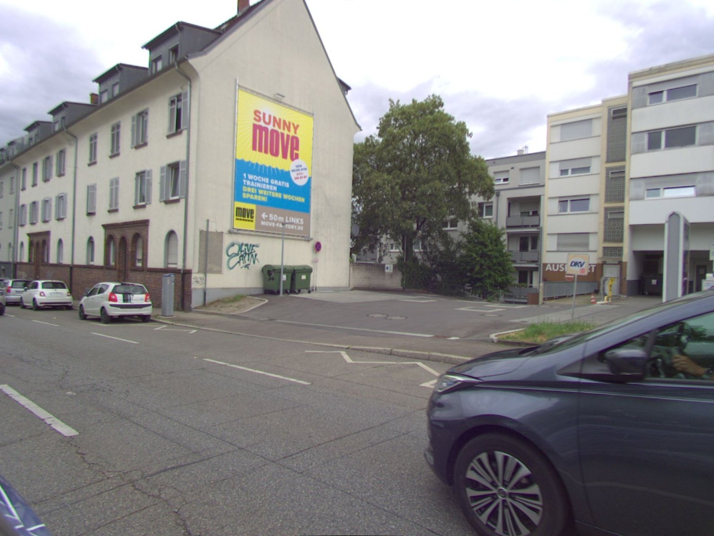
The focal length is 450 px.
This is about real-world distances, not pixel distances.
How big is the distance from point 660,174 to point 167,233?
2698 centimetres

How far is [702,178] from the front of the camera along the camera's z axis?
2446cm

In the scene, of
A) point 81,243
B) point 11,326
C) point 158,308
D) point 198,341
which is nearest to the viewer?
point 198,341

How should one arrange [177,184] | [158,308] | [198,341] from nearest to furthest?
[198,341]
[158,308]
[177,184]

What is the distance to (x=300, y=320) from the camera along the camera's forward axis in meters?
16.2

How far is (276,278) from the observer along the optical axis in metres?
21.5

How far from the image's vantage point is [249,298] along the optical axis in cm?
2132

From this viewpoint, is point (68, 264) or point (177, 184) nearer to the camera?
point (177, 184)

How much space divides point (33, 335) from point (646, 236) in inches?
1208

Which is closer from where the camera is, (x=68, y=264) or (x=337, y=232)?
(x=337, y=232)

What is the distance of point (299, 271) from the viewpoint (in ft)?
74.1

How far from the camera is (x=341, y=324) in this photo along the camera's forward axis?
48.5 feet

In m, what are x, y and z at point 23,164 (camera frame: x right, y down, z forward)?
(-28.57, -8.65, 37.84)

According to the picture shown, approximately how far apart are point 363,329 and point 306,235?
38.3 ft

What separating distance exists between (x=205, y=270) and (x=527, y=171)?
1091 inches

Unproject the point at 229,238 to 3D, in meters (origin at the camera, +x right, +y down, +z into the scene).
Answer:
(-5.96, -1.33, 20.74)

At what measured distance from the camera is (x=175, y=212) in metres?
20.6

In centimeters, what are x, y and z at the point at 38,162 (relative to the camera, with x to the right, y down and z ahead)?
(-2582, -832, 3582)

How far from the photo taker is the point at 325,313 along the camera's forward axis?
56.3ft

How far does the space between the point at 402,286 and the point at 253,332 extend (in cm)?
1836

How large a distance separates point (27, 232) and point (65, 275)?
11106 millimetres

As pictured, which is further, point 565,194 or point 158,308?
point 565,194

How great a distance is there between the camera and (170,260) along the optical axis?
21.1 meters
